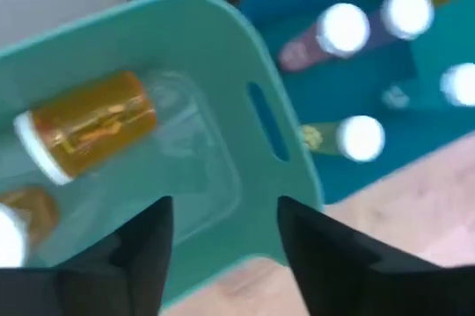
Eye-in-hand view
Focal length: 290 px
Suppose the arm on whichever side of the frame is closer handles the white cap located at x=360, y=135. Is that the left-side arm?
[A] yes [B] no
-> B
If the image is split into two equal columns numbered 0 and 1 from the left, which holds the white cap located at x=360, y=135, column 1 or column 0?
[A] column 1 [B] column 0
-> A
